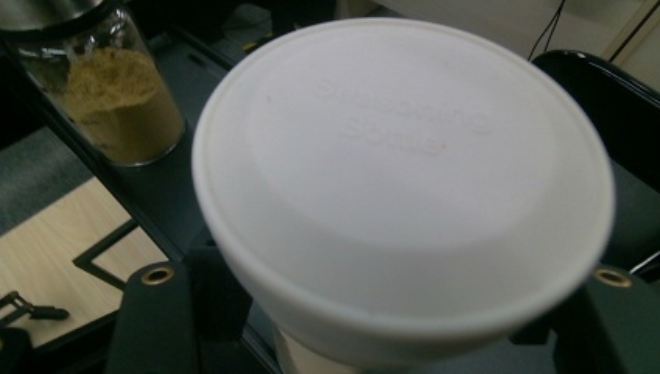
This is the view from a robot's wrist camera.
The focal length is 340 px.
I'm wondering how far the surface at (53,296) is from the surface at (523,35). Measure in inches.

roughly 65.6 inches

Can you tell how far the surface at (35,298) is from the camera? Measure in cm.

49.2 centimetres from the camera.

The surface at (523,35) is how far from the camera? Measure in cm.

About 136.0 centimetres from the camera.

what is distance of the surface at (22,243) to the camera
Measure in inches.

Somewhere near 21.1 inches.

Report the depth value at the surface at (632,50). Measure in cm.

Estimated at 113.6 centimetres.

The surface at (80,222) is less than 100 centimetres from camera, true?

Yes

